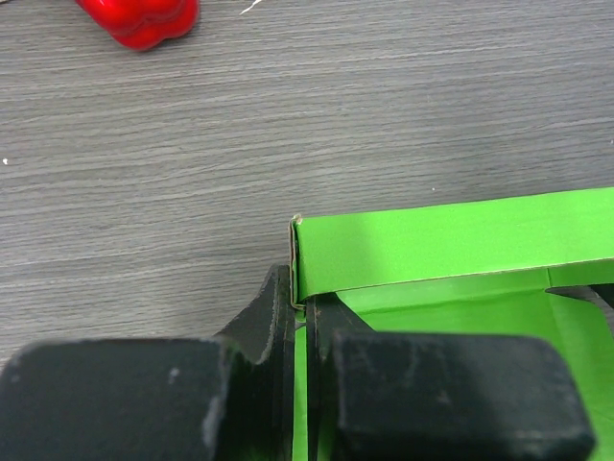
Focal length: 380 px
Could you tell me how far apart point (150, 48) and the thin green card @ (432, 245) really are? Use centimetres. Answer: 18.2 centimetres
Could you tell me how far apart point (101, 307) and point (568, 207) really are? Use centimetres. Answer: 18.9 centimetres
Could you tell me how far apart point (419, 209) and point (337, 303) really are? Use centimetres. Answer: 3.6 centimetres
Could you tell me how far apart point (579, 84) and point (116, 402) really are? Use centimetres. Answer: 26.8 centimetres
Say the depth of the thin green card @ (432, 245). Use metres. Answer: 0.105 metres
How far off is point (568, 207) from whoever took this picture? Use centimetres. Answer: 10.9 centimetres
